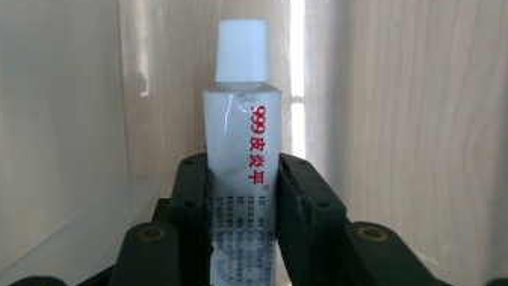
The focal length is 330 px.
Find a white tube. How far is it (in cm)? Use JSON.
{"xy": [242, 105], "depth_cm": 8.7}
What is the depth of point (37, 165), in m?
0.146
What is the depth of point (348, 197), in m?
0.146
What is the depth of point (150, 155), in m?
0.144
